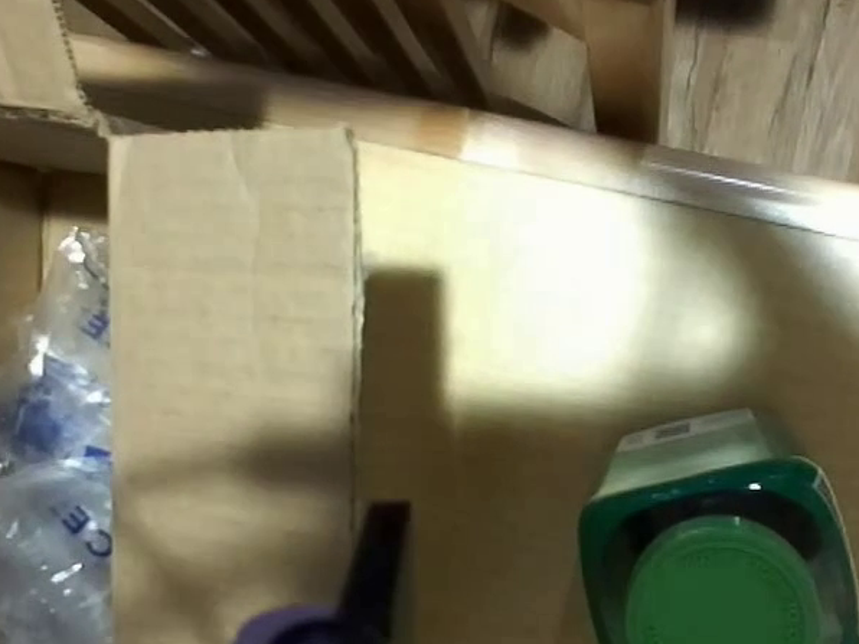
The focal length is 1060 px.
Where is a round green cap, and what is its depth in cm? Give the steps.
Location: (724, 614)
Opposite edges: (624, 615), (819, 615)
Size in the image = 819 - 624 = 195 px
True size ~ 5.6 cm
Depth = focal length * true size / size in the image = 1060 * 5.6 / 195 = 30.4 cm
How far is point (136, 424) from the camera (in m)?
0.279
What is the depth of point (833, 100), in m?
1.226
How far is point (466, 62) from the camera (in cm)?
56.8
